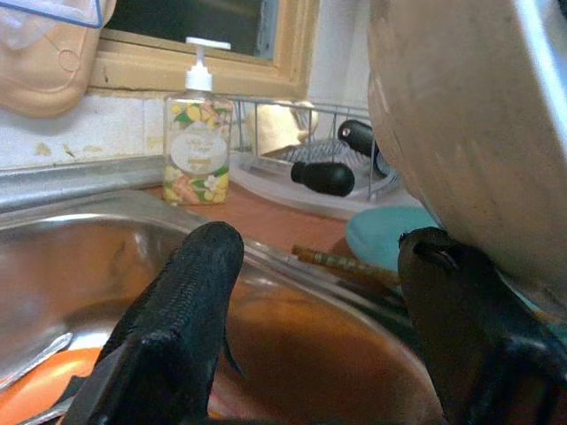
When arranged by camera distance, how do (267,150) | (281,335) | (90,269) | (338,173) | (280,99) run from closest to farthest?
(281,335)
(90,269)
(338,173)
(267,150)
(280,99)

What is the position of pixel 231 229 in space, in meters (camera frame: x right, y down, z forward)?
(-0.015, 0.004, 0.097)

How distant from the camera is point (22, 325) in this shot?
12.94 inches

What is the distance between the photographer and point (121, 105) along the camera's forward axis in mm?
448

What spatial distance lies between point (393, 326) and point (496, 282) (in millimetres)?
193

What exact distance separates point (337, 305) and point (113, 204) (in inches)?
10.29

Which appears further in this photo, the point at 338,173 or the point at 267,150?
the point at 267,150

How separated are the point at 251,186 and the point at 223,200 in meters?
0.045

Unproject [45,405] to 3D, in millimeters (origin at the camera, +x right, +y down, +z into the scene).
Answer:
(-204, 162, 303)

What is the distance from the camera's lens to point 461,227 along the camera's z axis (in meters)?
0.076

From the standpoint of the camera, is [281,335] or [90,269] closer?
[281,335]

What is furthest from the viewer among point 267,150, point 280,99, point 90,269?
point 280,99

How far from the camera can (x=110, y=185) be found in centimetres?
41.9

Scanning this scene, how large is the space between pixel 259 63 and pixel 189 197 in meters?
0.408

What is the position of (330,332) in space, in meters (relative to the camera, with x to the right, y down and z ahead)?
(0.033, 0.089, 0.269)

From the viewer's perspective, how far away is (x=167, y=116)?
0.388 m

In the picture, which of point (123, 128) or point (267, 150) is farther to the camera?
point (267, 150)

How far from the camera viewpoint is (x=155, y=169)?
1.560 ft

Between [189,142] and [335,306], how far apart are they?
0.245m

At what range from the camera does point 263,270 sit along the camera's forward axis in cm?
30.6

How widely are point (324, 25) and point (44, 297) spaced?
27.87 inches

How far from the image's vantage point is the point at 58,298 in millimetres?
346

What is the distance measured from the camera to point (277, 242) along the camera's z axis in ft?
1.183
